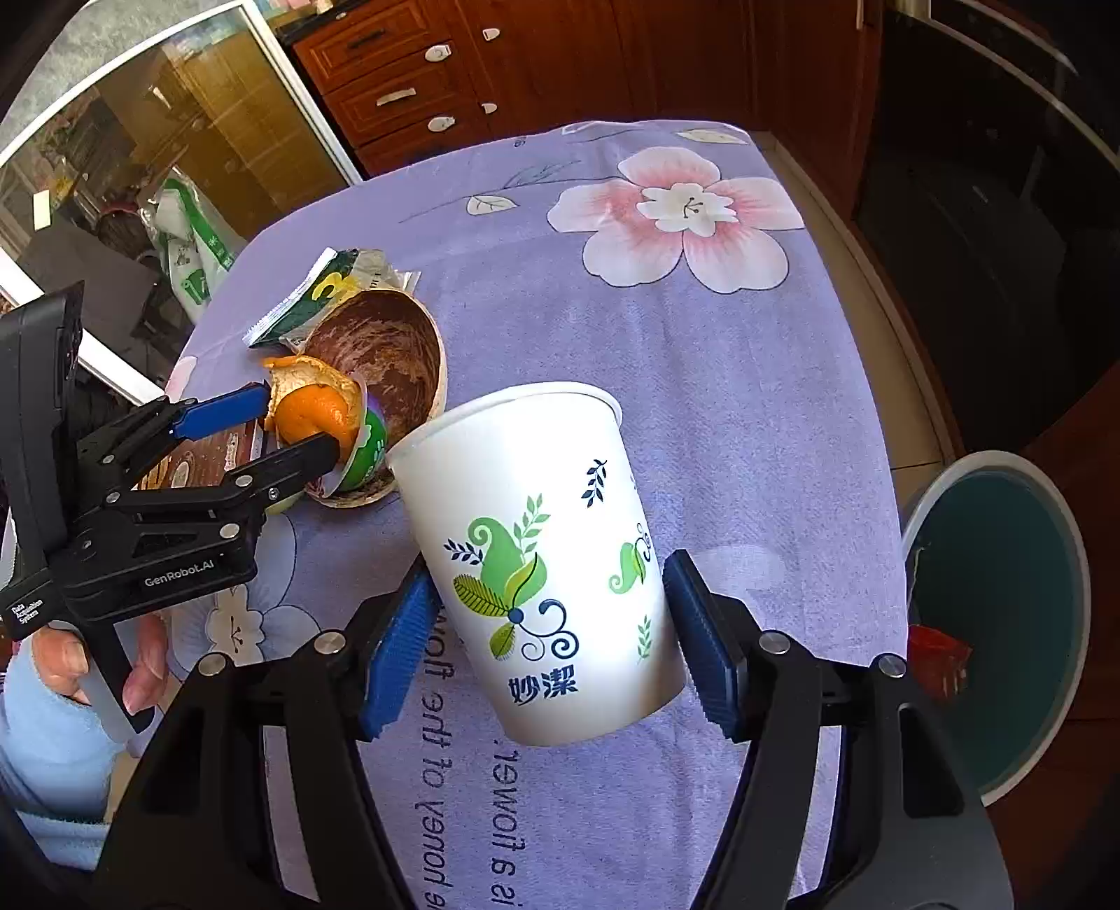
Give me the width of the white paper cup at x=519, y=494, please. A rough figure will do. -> ~0.05 meters
